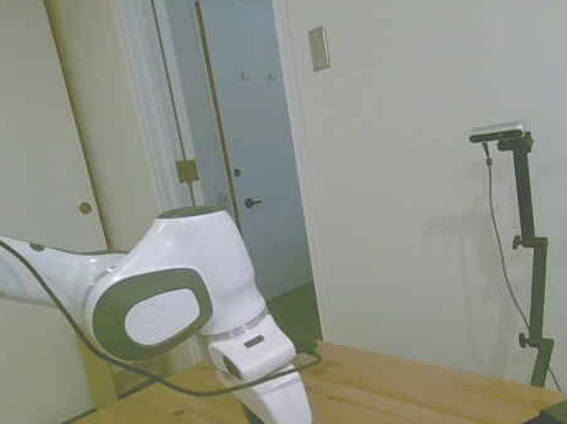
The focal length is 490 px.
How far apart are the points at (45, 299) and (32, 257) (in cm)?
4.6
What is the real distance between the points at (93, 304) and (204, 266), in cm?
10.7
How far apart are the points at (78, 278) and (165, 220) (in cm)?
12.5
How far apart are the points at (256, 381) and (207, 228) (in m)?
0.17
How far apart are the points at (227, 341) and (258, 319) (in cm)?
4.1
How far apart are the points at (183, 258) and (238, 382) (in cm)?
18.4
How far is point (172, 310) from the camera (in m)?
0.46
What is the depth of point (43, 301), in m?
0.51
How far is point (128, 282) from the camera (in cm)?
44.8
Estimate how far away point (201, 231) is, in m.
0.49
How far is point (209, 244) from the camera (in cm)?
49.2
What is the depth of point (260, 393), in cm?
49.8
